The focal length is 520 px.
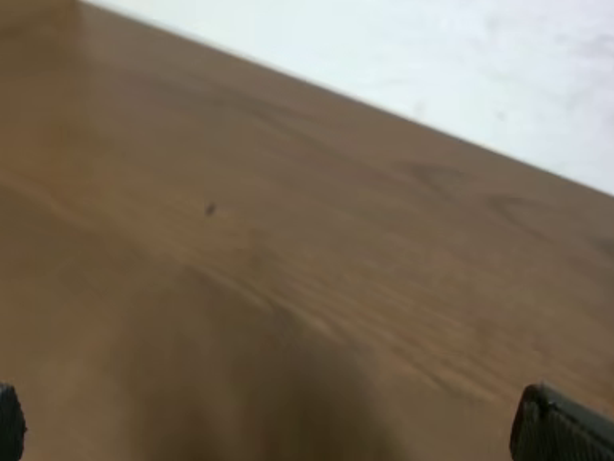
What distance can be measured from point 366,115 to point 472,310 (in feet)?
0.940

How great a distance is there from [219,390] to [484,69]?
44.8cm

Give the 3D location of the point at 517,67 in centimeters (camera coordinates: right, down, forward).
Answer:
(22.2, -17.3, 57.0)

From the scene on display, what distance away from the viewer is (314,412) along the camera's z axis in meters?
0.346

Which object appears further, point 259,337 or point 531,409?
point 259,337

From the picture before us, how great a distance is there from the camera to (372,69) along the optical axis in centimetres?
62.7

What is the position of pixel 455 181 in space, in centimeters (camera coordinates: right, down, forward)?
(15.7, -5.3, 57.3)

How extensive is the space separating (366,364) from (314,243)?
0.121 meters

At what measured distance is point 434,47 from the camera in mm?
586

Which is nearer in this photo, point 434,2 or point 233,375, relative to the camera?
point 233,375

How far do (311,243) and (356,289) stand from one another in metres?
0.058

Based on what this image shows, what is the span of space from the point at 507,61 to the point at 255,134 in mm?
278

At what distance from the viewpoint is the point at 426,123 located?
0.646 meters

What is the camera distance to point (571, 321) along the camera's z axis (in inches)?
18.16

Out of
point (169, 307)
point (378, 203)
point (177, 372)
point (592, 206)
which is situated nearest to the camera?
point (177, 372)

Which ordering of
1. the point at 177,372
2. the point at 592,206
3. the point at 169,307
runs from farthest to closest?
1. the point at 592,206
2. the point at 169,307
3. the point at 177,372

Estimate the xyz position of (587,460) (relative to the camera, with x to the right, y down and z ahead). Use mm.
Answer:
(38, 32, 75)

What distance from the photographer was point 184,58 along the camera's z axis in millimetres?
642

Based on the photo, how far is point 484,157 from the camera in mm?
620

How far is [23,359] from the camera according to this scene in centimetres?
32.1

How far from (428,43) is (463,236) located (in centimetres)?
22.6

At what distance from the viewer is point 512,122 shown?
60.8 cm

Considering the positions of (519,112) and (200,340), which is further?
(519,112)
